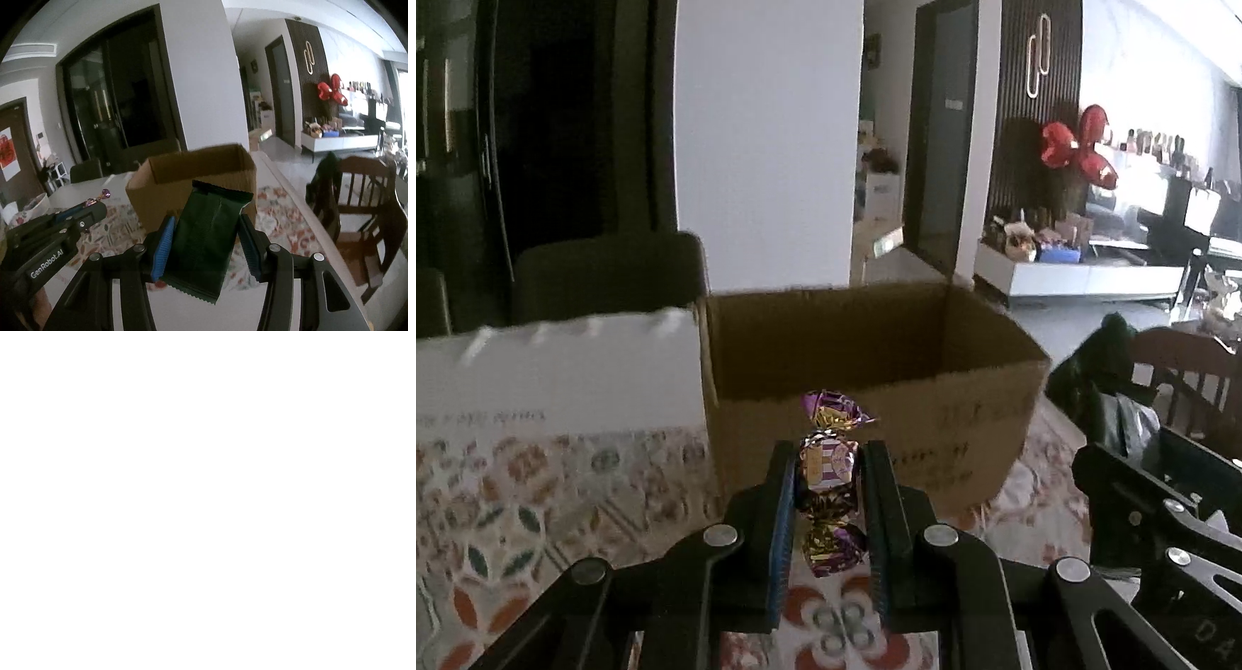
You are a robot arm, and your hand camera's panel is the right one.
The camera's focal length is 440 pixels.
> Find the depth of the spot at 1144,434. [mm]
About 150 millimeters.
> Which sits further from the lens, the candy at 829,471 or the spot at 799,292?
The spot at 799,292 is farther.
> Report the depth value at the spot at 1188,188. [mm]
Roughly 2467 millimeters from the viewpoint.
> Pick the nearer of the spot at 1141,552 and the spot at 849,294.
The spot at 1141,552 is closest.
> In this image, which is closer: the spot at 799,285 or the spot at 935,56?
The spot at 799,285 is the nearer one.
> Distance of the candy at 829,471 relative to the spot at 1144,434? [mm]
About 143 millimeters apart.
